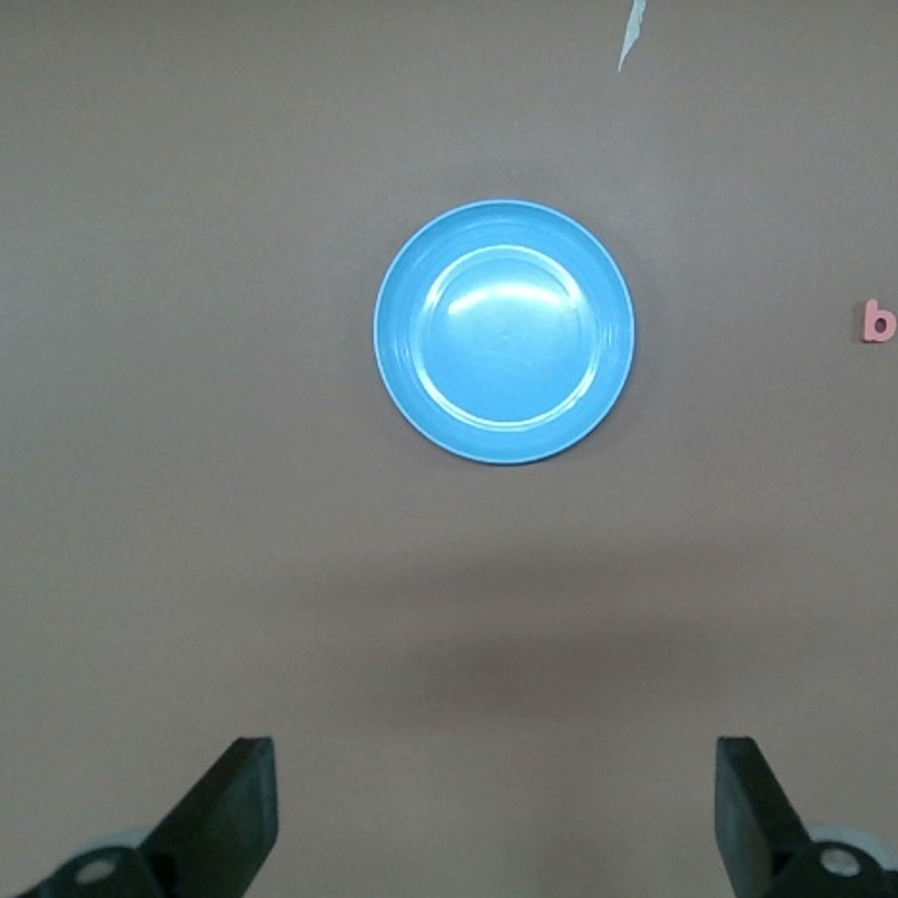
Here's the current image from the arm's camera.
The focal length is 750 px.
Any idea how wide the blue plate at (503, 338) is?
Maybe 19.7 cm.

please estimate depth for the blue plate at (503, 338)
That's 58.2 cm.

